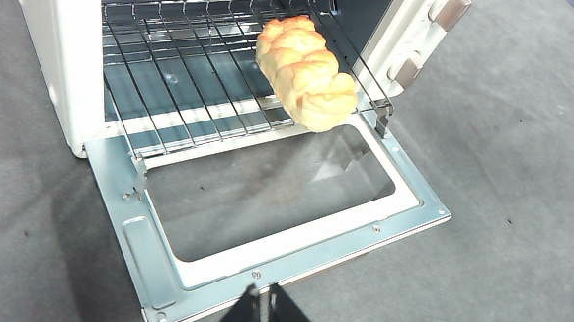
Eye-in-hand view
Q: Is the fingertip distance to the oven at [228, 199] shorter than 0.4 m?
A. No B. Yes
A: B
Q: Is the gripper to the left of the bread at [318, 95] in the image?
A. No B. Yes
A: B
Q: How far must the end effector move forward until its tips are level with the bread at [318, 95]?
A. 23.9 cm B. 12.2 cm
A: A
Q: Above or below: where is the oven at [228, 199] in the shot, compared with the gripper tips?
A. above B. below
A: A
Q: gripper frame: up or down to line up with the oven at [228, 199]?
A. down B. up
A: A
